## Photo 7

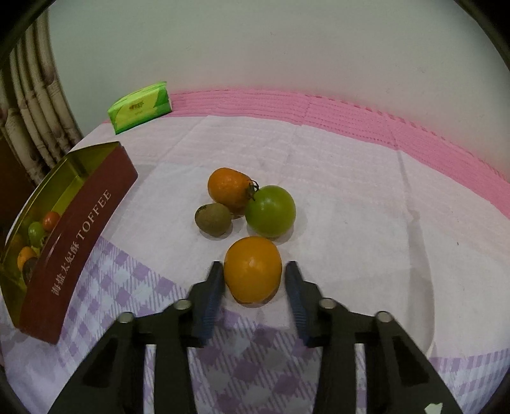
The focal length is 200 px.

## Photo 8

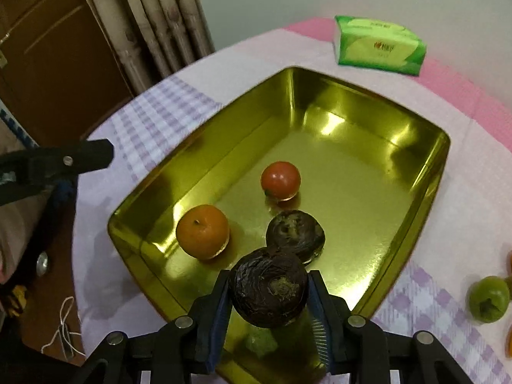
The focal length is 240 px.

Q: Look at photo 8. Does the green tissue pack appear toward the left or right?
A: Right
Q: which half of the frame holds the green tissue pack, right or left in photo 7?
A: Left
